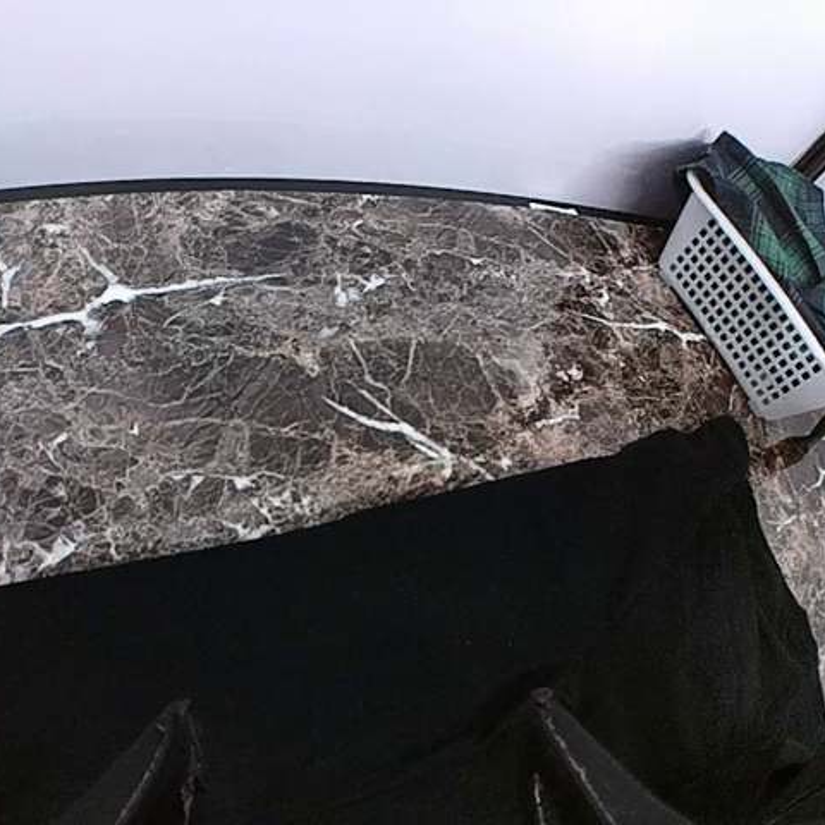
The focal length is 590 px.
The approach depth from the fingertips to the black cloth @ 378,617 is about 14 centimeters.
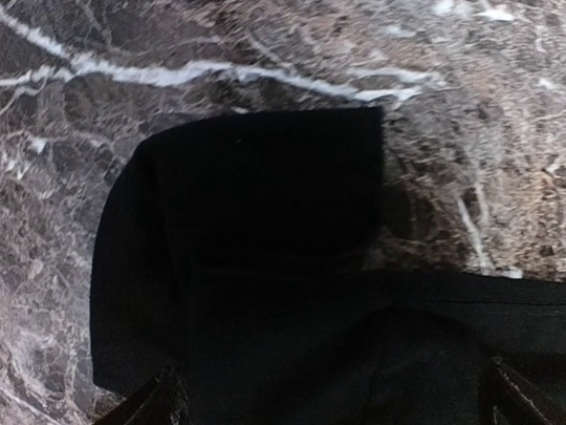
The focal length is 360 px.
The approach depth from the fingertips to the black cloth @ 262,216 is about 5 centimeters.
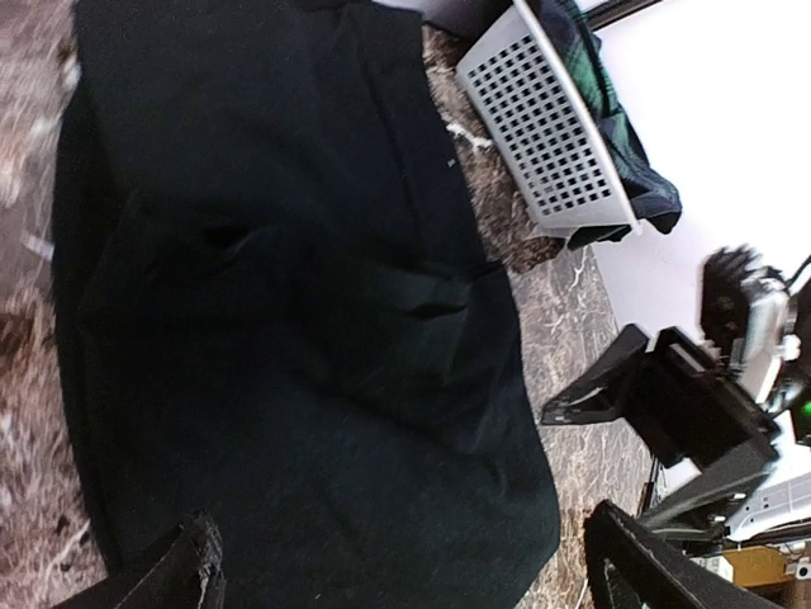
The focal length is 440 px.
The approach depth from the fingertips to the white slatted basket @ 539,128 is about 34 centimeters.
